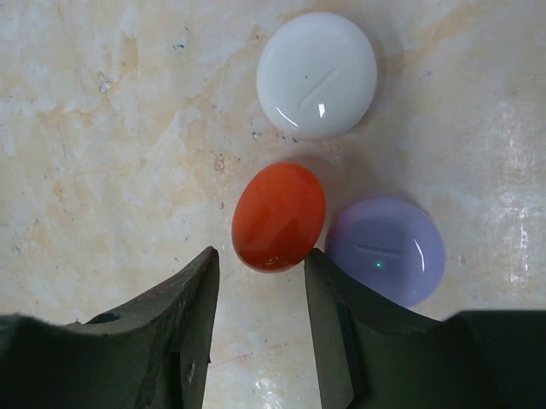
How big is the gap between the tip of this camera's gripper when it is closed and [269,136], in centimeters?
5.6

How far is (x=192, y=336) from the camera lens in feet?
0.308

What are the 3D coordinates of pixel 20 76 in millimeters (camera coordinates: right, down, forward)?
(-168, -87, 220)

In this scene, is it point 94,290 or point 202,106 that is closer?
point 202,106

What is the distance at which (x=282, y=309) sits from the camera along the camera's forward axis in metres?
0.182

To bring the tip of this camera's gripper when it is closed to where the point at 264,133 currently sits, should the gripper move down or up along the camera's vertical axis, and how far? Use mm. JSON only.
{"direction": "up", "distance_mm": 56}

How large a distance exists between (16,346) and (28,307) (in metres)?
0.317

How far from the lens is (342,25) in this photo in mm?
122

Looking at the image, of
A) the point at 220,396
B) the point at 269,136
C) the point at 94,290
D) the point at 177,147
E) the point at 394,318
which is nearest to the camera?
the point at 394,318

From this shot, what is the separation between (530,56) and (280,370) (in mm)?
187

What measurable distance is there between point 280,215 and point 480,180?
81 mm

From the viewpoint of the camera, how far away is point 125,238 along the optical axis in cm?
21.6

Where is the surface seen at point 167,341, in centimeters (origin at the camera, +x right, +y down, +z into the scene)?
(-2.3, 2.9, 7.1)

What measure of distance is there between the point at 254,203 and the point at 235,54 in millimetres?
76

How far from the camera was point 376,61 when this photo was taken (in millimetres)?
136

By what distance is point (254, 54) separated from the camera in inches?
6.11

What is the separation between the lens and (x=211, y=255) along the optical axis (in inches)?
5.24

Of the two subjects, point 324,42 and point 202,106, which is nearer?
point 324,42

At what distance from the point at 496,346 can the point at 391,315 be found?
43 mm

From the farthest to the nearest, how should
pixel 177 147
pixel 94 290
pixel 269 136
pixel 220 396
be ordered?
pixel 94 290, pixel 220 396, pixel 177 147, pixel 269 136

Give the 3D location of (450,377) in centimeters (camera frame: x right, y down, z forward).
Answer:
(2.2, 2.1, 4.0)

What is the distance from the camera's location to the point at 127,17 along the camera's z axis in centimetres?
17.8

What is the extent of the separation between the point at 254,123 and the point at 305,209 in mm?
57

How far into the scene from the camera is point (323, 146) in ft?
0.500

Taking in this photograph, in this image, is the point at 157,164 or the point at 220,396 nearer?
the point at 157,164

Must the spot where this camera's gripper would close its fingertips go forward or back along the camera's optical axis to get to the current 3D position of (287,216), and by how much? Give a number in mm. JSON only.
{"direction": "back", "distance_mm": 19}

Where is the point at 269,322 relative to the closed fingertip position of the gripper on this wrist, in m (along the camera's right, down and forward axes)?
(0.002, 0.045, 0.038)
